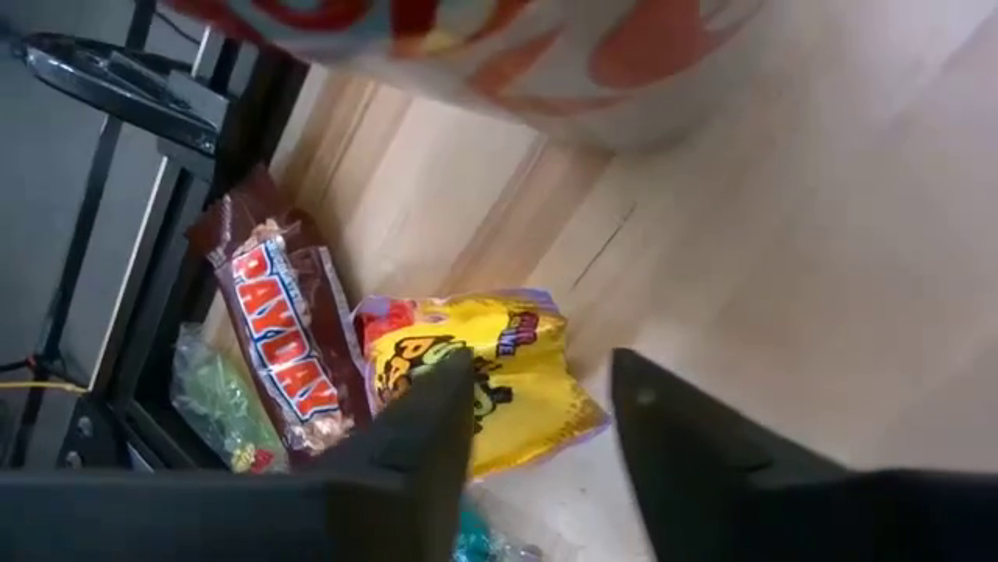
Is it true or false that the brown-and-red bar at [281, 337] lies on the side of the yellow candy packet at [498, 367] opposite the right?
true
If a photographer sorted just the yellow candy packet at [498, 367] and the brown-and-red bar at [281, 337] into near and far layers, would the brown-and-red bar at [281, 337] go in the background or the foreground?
the background
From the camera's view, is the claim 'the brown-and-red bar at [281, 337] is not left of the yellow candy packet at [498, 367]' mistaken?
yes
